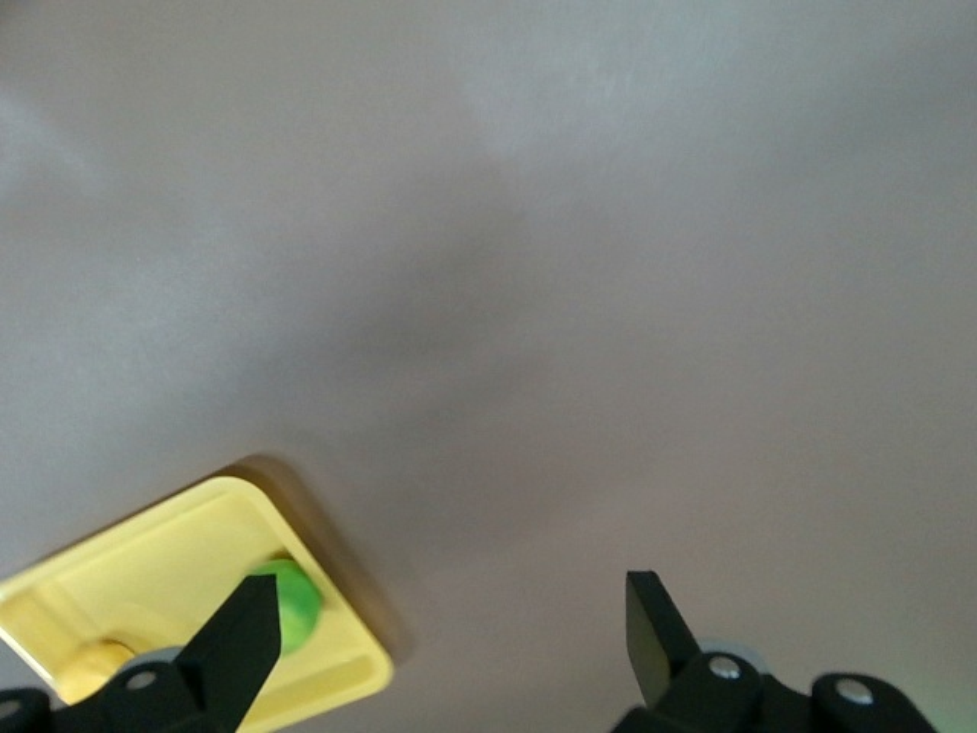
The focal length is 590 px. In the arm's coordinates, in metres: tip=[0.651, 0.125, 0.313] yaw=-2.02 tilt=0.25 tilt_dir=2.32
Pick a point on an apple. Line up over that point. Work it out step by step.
Apple: pixel (293, 600)
Going straight down, the gripper lands at: (510, 307)
Error right in the image ≈ -0.191 m
Error up in the image ≈ -0.256 m
Image right, in the arm's axes = (cos(yaw), sin(yaw)) = (cos(-2.02), sin(-2.02)) = (-0.434, -0.901)
Image up, in the arm's axes = (-sin(yaw), cos(yaw)) = (0.901, -0.434)
Move = error right * image right + error up * image up = -0.191 * (-0.434, -0.901) + (-0.256) * (0.901, -0.434) = (-0.148, 0.283) m
New position = tip + move = (0.651, 0.125) + (-0.148, 0.283) = (0.503, 0.408) m
Length of the move = sqrt((-0.148)^2 + 0.283^2) = 0.319 m
Lined up already (within 0.02 m)? 0.319 >= 0.02, so no
